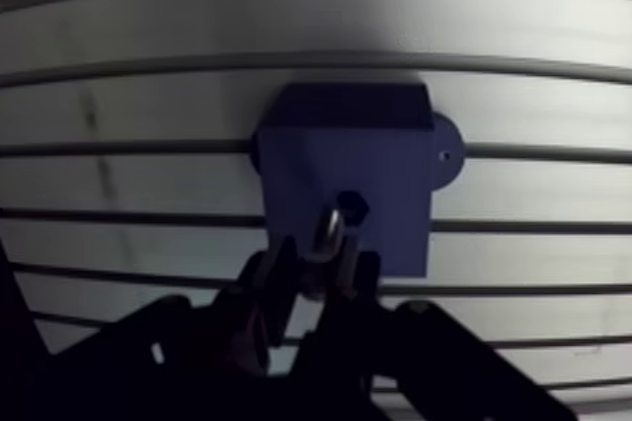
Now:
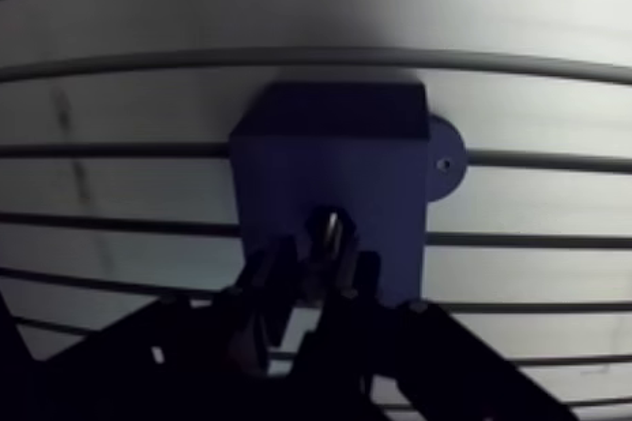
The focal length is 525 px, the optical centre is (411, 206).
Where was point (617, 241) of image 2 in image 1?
[604, 227]
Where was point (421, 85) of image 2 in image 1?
[423, 85]
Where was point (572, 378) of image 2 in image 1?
[566, 358]
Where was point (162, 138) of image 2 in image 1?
[185, 135]
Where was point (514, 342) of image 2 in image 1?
[510, 324]
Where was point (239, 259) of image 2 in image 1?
[255, 248]
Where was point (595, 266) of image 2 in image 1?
[584, 250]
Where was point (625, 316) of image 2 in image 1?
[614, 298]
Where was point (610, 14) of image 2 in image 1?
[591, 19]
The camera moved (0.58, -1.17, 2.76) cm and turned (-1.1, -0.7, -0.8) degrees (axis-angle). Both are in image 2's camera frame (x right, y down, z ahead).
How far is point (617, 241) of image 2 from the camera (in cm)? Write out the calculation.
Same point in image 1: (604, 227)
Lens distortion: too large to triangulate
Estimated depth: about 29.6 cm
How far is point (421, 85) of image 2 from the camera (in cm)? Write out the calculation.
Same point in image 1: (423, 85)
Lens distortion: small
With the camera's turn undone = (423, 85) rotated by (1.1, 0.7, 0.8) degrees = (431, 75)
Shift in x = 431 - 421 = 10 px
Pixels from centre = 431 - 411 = 20 px
Depth = (focal length * move right - pixels from centre * move ahead) / shift = (525 * 0.58 - 20 * 2.76) / 10 = (304.5 - 55.2) / 10 = 249.3 / 10 = 24.9 cm
